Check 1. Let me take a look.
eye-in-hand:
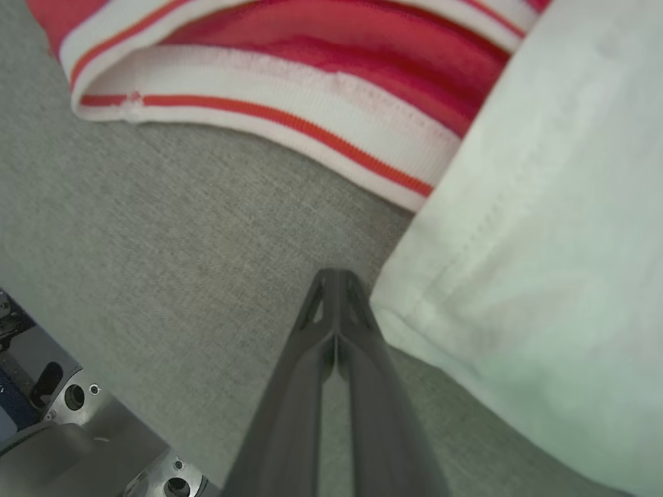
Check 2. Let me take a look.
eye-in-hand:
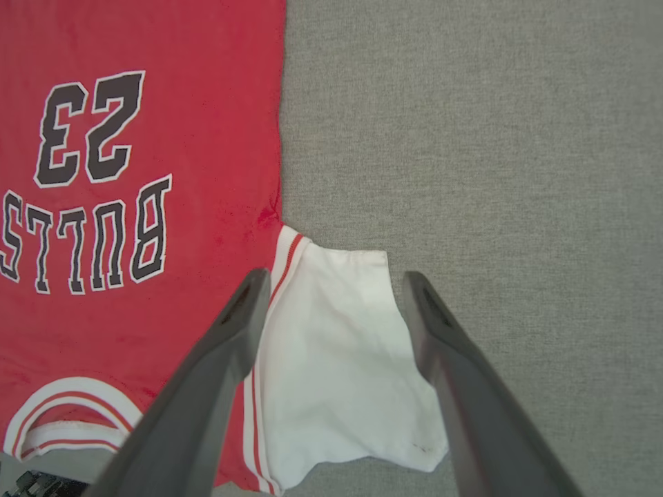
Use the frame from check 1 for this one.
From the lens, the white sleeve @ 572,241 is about 0.074 meters away.
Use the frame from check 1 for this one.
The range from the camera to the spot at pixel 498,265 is 0.077 meters.
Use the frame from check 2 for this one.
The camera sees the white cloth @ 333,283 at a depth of 0.194 meters.
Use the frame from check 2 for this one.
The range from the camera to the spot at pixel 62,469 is 0.239 meters.
